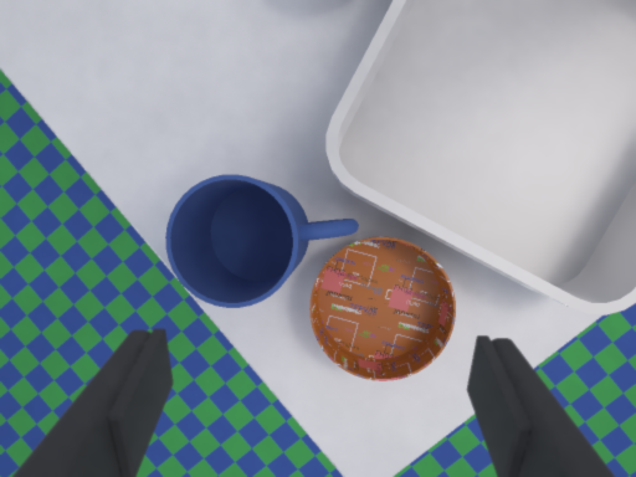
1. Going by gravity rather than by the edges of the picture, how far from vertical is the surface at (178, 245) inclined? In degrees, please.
0
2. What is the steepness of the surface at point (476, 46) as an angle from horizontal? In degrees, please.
0
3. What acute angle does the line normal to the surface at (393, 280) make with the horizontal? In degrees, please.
90
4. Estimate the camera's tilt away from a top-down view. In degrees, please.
5
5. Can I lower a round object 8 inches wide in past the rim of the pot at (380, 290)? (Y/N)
N
